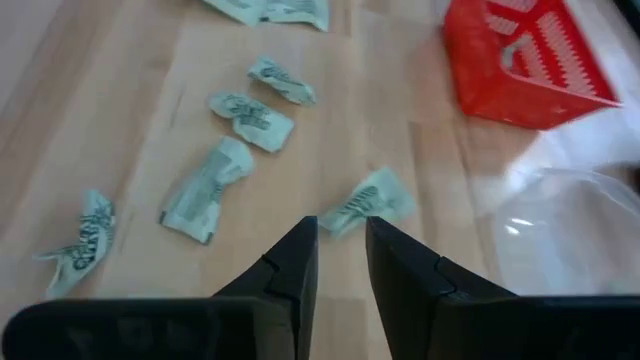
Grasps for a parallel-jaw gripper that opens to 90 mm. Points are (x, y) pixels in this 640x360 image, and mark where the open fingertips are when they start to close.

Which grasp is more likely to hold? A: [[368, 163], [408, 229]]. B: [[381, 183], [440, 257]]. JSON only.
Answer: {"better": "A", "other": "finger_hits_object"}

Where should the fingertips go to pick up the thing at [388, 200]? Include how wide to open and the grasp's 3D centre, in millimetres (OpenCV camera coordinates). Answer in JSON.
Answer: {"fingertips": [[345, 168], [401, 244]], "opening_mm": 59, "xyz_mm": [34, 16, 207]}

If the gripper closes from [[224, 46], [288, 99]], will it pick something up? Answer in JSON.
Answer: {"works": false, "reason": "finger_hits_object"}

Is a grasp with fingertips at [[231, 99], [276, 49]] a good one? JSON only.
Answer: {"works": true}

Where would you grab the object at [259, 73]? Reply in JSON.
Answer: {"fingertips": [[267, 102], [286, 66]]}

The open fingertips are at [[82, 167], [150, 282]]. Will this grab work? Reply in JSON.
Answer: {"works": false, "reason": "slips"}

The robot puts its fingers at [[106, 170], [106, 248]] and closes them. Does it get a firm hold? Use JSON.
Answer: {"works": false, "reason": "finger_hits_object"}

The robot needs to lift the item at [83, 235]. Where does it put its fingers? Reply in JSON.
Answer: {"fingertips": [[45, 206], [142, 269]]}

